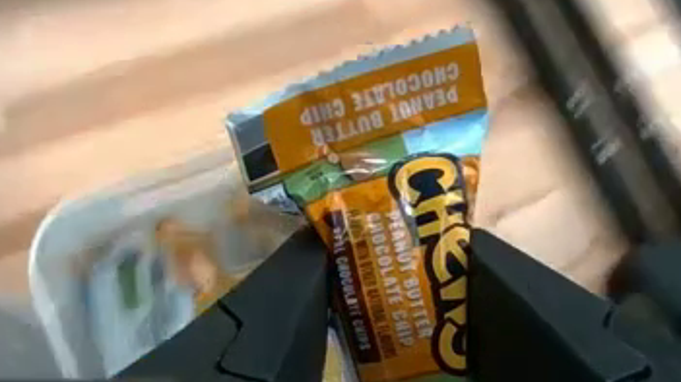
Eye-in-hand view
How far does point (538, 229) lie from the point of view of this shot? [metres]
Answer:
Maybe 0.425 metres.
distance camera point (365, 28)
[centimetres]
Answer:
It's 41.4 centimetres away.
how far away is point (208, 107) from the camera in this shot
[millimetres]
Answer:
Maybe 352 millimetres.
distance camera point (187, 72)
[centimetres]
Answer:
35.4 centimetres from the camera.
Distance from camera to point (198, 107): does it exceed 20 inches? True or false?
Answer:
false
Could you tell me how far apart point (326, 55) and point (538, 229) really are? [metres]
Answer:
0.183 metres
